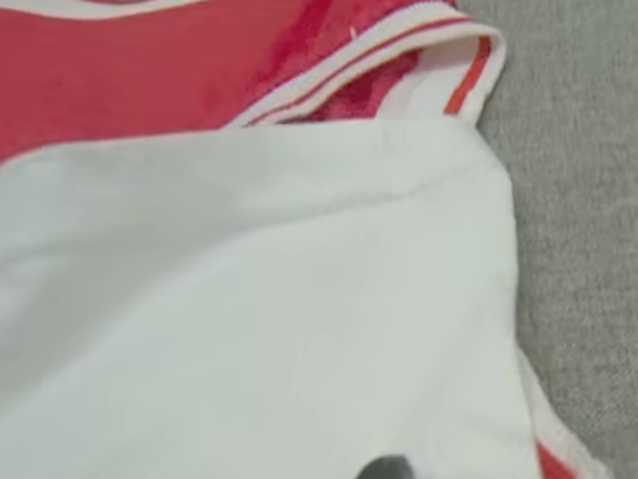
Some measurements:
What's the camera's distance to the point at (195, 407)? Approximately 6 in.
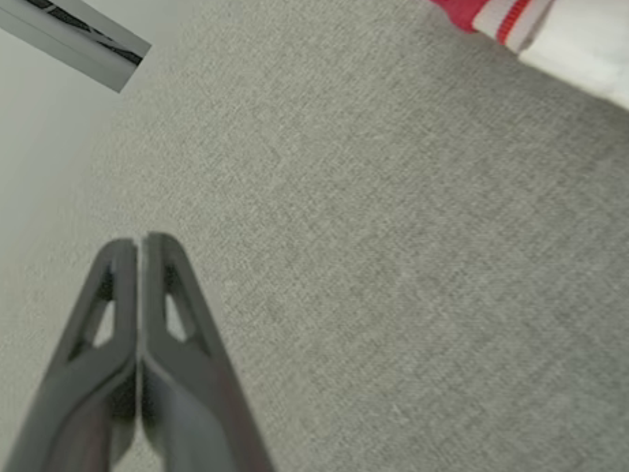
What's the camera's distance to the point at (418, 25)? Approximately 9 in.
